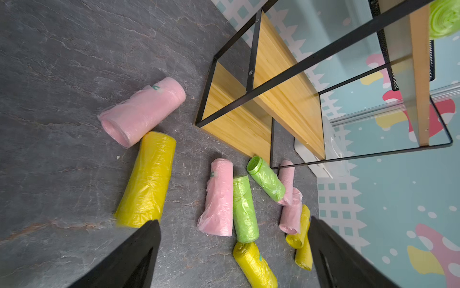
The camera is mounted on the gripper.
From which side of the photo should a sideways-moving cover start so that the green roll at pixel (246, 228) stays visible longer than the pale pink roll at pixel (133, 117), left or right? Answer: left
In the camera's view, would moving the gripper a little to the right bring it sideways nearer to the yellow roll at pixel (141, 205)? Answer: no
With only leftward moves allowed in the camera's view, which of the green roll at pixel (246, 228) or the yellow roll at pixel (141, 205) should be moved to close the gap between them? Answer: the green roll
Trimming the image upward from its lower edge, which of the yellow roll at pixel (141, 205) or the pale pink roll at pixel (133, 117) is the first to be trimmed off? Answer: the yellow roll
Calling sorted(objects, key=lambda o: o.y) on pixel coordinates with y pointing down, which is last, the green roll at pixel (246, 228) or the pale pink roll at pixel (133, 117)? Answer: the green roll
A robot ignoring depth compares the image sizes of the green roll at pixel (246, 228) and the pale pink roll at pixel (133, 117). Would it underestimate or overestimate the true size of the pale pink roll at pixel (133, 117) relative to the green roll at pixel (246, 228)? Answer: overestimate
